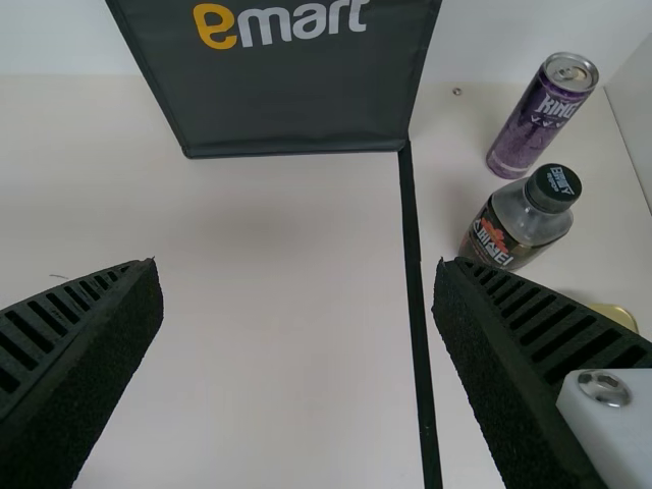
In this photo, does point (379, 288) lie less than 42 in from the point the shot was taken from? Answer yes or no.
Yes.
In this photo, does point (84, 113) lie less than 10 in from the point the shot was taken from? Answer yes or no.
No.
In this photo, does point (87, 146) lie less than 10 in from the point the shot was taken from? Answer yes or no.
No.
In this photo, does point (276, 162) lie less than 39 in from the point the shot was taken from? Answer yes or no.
Yes.
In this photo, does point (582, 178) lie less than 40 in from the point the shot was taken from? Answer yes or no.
Yes.
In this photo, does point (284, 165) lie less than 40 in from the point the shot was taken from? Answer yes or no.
Yes.
